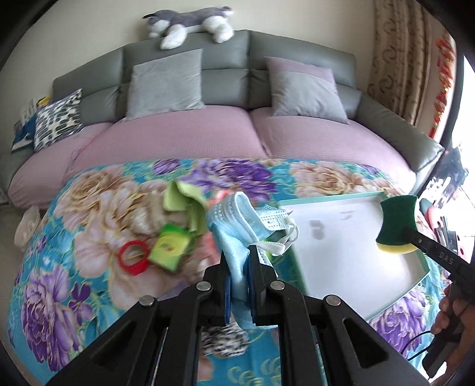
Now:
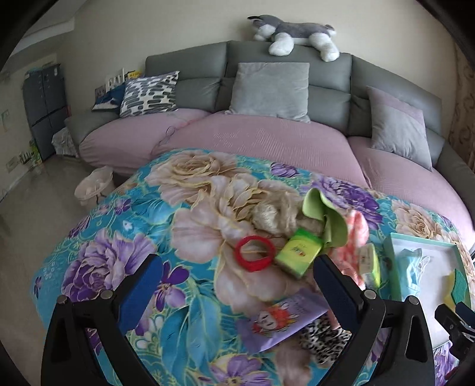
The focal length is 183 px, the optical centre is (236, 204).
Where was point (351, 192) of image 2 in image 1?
[237, 168]
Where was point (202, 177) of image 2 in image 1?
[93, 196]
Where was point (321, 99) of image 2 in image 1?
[216, 81]
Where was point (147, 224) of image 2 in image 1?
[59, 254]
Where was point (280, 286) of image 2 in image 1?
[160, 283]
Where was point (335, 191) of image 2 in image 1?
[218, 172]
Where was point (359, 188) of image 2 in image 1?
[248, 161]
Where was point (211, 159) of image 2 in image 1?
[102, 175]
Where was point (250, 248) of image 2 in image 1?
[131, 254]
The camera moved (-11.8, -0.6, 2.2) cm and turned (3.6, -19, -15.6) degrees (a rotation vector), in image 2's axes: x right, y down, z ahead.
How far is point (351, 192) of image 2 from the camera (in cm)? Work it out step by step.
In image 1: (237, 168)
Lens distortion: too large to triangulate
Estimated depth: about 37.4 cm
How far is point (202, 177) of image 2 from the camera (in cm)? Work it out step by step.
In image 1: (93, 196)
Lens distortion: too large to triangulate
Estimated depth: about 39.8 cm
